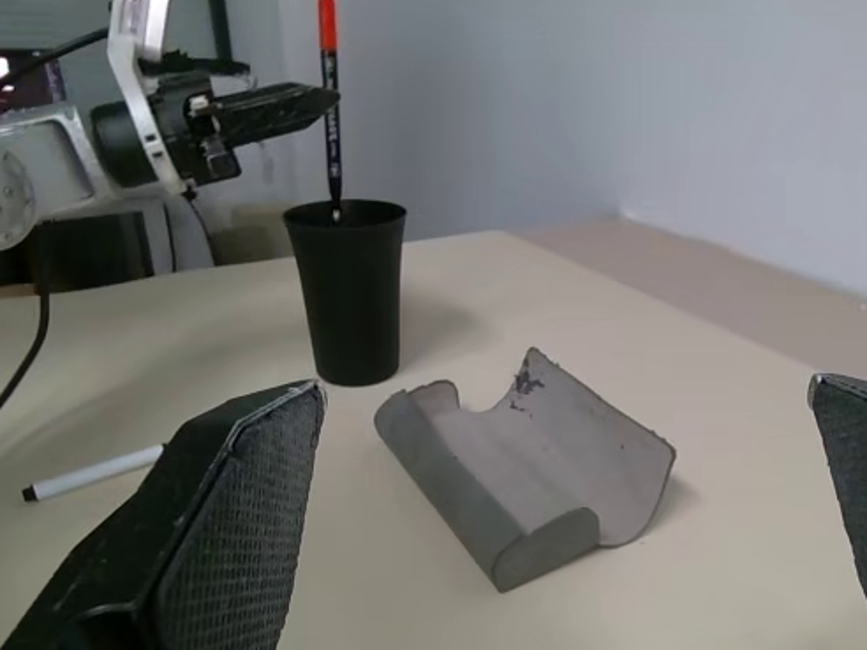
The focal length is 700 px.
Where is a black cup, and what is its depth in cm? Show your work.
Pixel: (353, 337)
Endpoints: (345, 201), (345, 384)
Span in pixels = 384 - 201 = 183 px
Actual span ≈ 12.9 cm
Depth = focal length · actual span / span in pixels = 700 · 12.9 / 183 = 49.3 cm
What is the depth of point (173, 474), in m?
0.068
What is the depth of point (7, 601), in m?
0.298
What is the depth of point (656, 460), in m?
0.348
